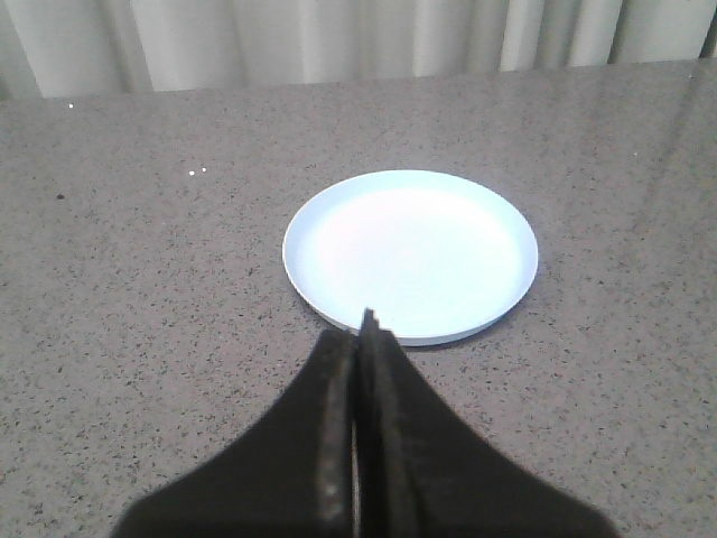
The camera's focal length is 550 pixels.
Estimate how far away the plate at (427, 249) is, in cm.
40.5
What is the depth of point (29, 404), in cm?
33.3
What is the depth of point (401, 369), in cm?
9.6
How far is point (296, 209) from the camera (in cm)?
47.1
